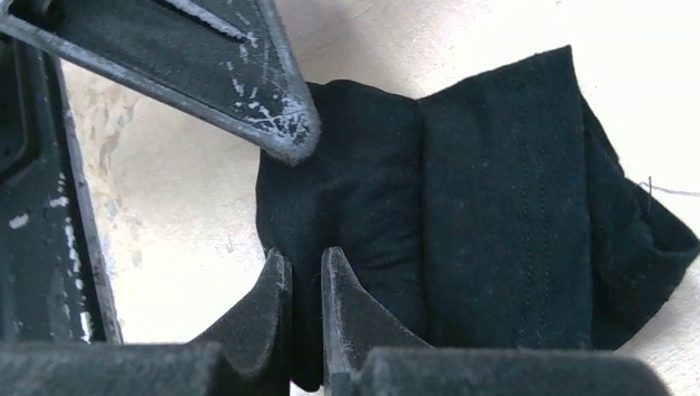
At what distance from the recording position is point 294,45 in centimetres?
22.8

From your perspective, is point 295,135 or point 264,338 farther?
point 295,135

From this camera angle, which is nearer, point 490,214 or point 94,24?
point 94,24

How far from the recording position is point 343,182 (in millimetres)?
146

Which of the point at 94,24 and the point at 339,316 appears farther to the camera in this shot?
the point at 94,24

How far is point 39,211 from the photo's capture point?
0.247 m

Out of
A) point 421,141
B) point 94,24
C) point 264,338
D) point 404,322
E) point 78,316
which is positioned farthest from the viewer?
point 78,316

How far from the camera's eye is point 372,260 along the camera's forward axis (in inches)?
5.67

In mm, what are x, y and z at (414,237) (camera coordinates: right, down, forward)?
(19, 12, 150)

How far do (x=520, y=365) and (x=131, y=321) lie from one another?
0.205m

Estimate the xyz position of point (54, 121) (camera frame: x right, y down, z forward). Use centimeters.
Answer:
(-17.5, -4.5, 27.4)

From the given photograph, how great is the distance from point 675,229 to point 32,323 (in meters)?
0.256

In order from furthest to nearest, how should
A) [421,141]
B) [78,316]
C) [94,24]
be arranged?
[78,316] > [421,141] > [94,24]

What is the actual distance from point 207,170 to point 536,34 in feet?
0.481

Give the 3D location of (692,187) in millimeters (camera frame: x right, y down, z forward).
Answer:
(100, -3, 149)

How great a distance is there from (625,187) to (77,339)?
0.219 meters

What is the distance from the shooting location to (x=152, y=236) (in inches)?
8.54

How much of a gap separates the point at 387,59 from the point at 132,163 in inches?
5.38

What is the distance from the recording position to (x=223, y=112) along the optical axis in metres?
0.124

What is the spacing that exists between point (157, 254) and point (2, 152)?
0.443ft

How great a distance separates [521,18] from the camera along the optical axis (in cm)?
19.0

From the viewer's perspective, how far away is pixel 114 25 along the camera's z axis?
11.4 centimetres

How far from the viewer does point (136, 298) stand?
8.18 inches
